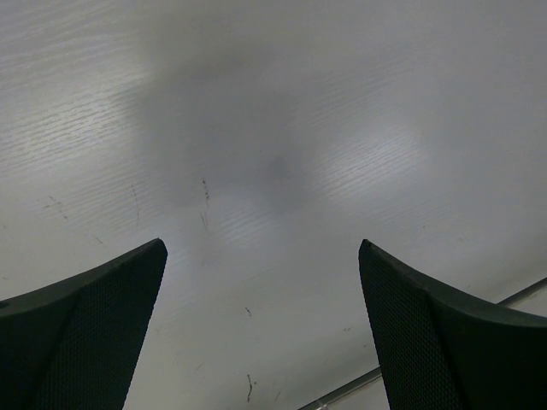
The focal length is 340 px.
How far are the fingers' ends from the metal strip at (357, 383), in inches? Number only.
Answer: 13.5
